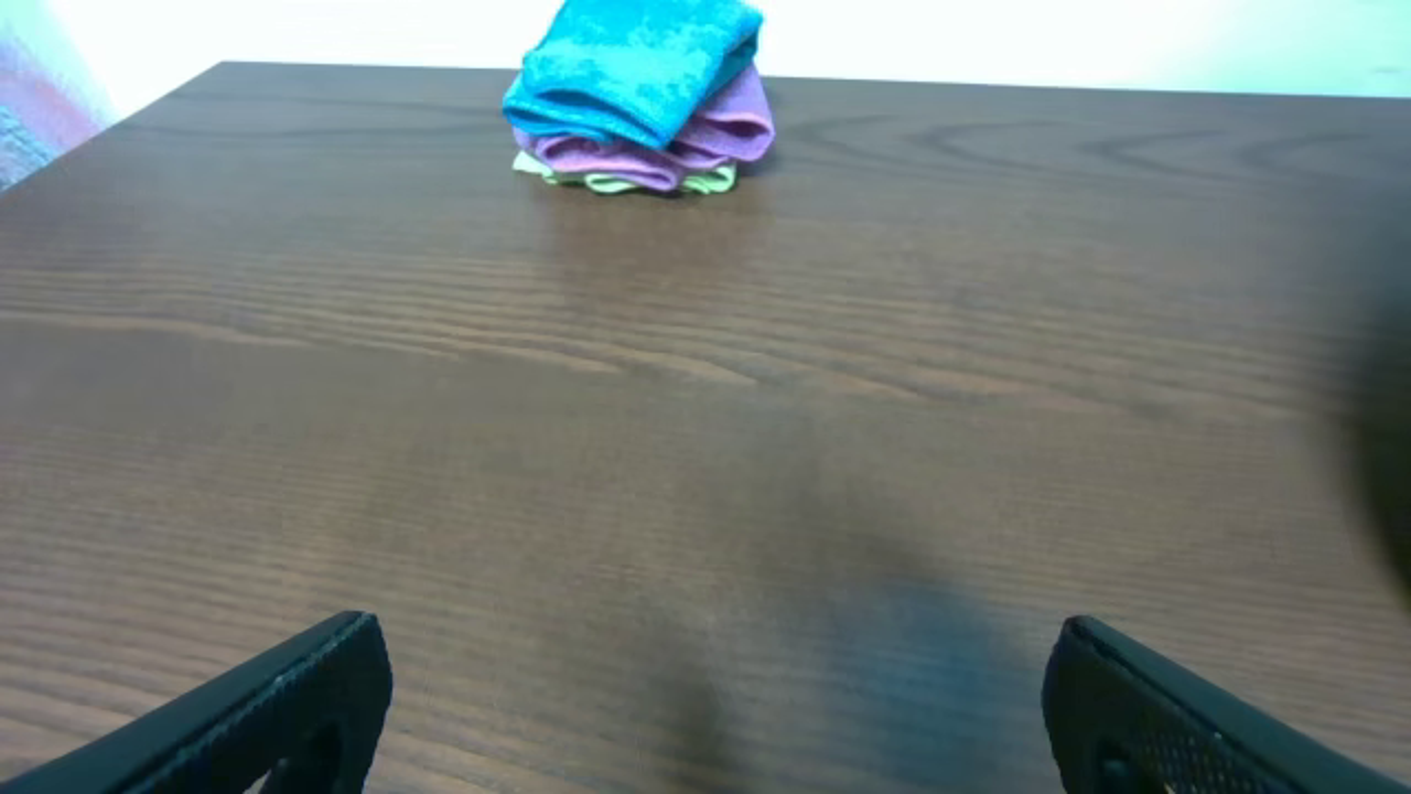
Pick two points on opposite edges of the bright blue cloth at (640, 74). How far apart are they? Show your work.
Physical size ≈ 12.4 cm
Endpoints: (519, 74), (735, 74)
Apparent size = 735 - 519 = 216 px
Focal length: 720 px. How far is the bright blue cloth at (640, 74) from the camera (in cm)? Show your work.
Distance = focal length × physical size / apparent size = 720 × 12.4 / 216 = 41.3 cm
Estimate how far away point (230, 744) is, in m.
0.066
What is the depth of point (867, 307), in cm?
35.8
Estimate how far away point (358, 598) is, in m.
0.252
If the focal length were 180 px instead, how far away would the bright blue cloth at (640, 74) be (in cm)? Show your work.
Distance = focal length × physical size / apparent size = 180 × 12.4 / 216 = 10.3 cm
